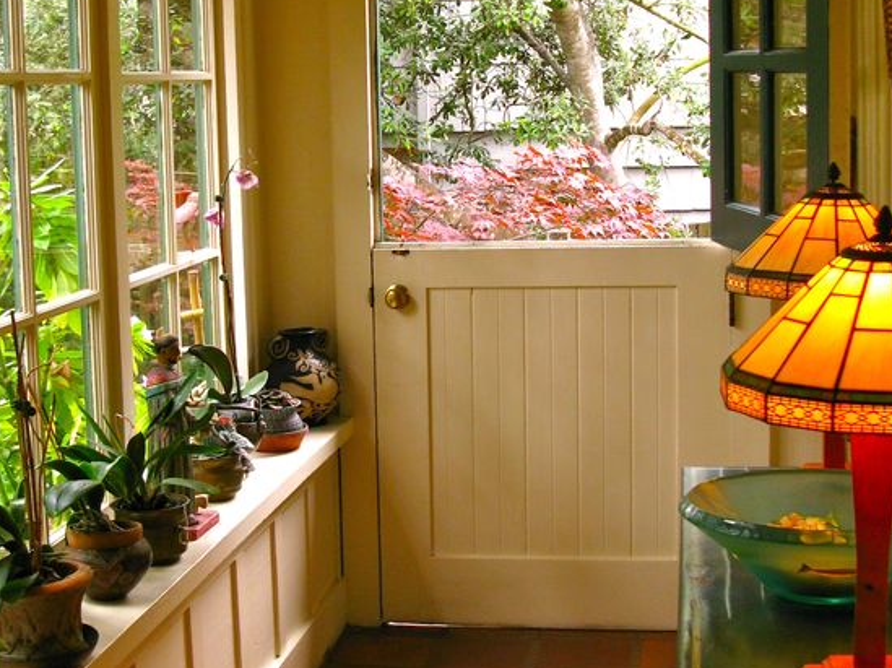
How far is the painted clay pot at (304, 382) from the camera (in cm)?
473.8
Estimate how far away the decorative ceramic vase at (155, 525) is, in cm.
338.7
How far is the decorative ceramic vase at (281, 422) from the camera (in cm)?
441.8
